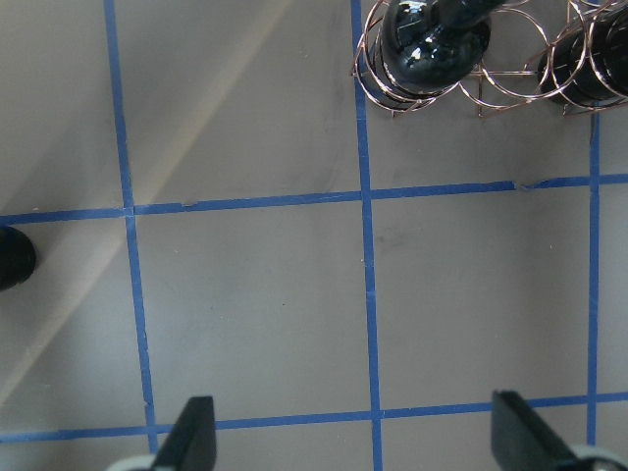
* **the wine bottle at (435, 39) approach depth from the fingertips:** 134 millimeters
* **offset from gripper axis to the wine bottle at (435, 39):** 61 millimeters to the right, 168 millimeters up
